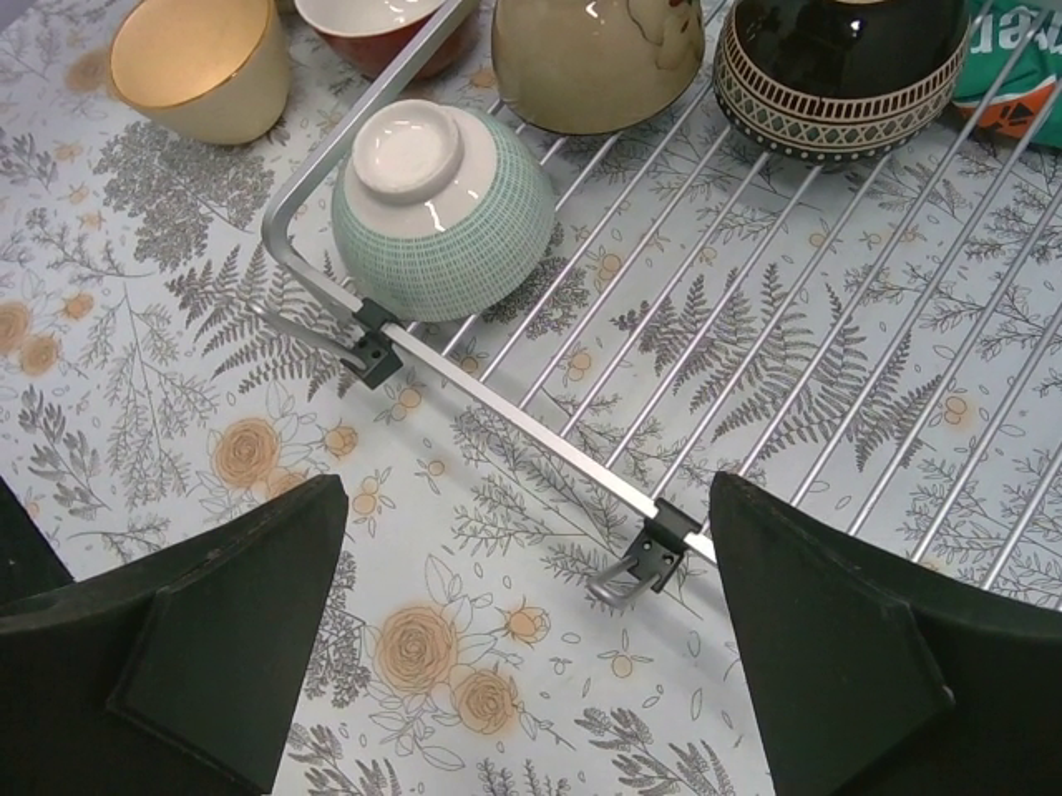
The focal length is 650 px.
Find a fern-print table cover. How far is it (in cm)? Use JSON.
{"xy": [470, 672], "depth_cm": 30.1}
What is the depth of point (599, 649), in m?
0.294
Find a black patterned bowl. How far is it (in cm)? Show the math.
Pixel: (823, 82)
Edges: (714, 81), (956, 81)
Span in pixels = 956 − 714 = 242 px
True span ≈ 10.3 cm
Distance = focal length × true span ÷ span in pixels = 650 × 10.3 ÷ 242 = 27.7 cm
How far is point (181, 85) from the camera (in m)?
0.393
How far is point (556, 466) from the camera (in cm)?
32.5
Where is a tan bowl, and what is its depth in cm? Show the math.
Pixel: (196, 65)
Edges: (110, 72), (289, 72)
Span in pixels = 289 − 110 = 179 px
True span ≈ 10.5 cm
Distance = focal length × true span ÷ span in pixels = 650 × 10.5 ÷ 179 = 38.1 cm
